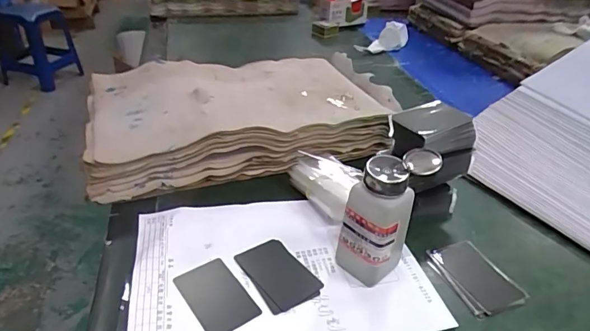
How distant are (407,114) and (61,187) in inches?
64.42

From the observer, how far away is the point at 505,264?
0.47 metres

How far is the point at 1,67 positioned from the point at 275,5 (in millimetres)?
1882

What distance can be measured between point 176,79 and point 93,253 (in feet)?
3.58

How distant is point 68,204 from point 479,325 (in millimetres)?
1631

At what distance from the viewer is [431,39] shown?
121.9cm

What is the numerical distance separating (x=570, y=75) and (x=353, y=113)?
0.40 metres

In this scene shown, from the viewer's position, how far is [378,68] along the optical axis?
3.301 feet

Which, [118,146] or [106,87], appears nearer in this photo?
[118,146]

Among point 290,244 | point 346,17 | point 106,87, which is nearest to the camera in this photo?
point 290,244

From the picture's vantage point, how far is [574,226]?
1.628 feet

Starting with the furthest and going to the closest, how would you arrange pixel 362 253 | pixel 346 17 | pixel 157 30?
1. pixel 346 17
2. pixel 157 30
3. pixel 362 253

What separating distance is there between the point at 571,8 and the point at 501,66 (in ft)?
1.40

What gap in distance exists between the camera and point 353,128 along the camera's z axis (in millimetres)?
586

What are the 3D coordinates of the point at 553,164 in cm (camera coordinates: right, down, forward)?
(35.7, -0.1, 58.2)

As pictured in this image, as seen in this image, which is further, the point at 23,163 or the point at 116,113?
the point at 23,163

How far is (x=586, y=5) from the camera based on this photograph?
4.060 ft

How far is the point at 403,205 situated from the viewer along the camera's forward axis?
0.39 metres

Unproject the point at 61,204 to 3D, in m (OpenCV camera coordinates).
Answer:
(-0.912, 0.154, 1.645)

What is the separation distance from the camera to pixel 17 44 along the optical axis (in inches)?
93.69

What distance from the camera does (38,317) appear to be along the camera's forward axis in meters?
1.24

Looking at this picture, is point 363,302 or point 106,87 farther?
point 106,87

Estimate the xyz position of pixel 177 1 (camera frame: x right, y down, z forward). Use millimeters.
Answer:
(-338, -474, 1216)
